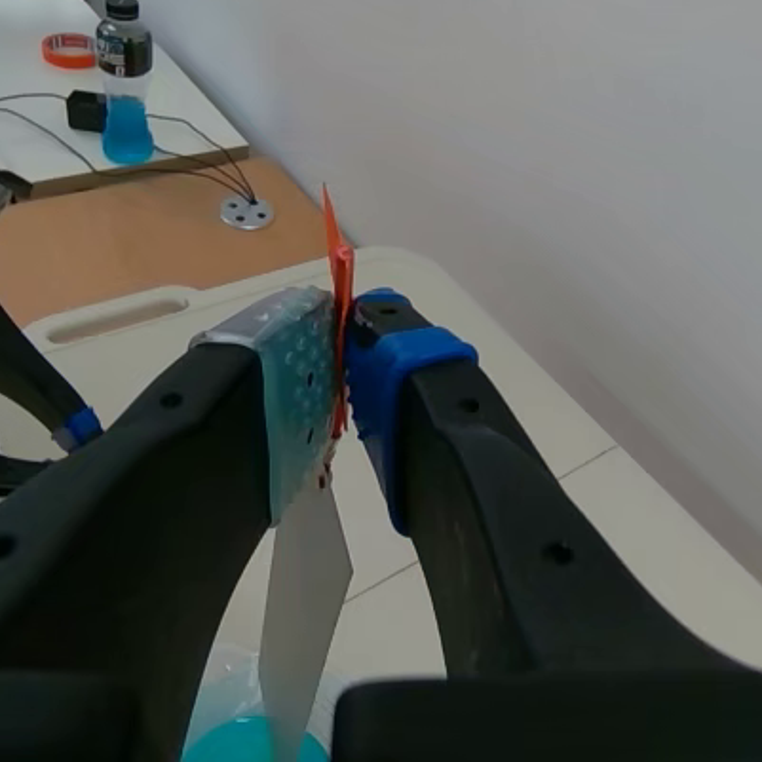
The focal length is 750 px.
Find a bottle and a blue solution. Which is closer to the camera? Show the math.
Bottle: at (122, 38), depth ≈ 91.8 cm
Blue solution: at (126, 133), depth ≈ 103.0 cm
Compare the depths: 91.8 < 103.0
Closer to the camera: bottle
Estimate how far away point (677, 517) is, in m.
0.513
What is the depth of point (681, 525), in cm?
51.0
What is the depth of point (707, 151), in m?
0.584
